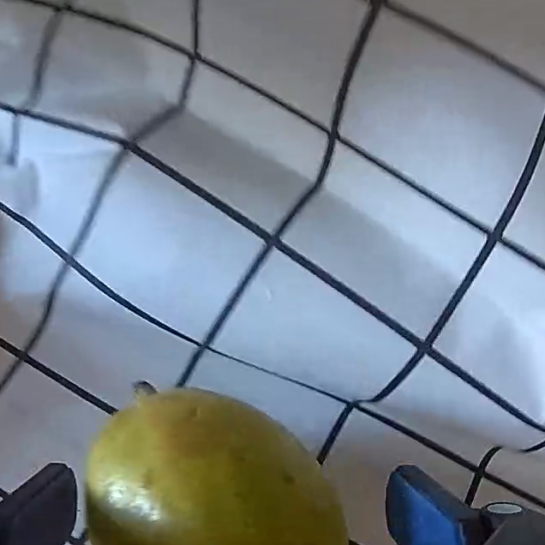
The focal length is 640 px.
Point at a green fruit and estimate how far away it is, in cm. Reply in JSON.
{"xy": [212, 518], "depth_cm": 10.5}
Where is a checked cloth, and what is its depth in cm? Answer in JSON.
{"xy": [392, 176], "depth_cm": 15.3}
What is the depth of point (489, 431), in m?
0.165
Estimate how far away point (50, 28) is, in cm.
18.0
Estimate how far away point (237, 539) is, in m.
0.105
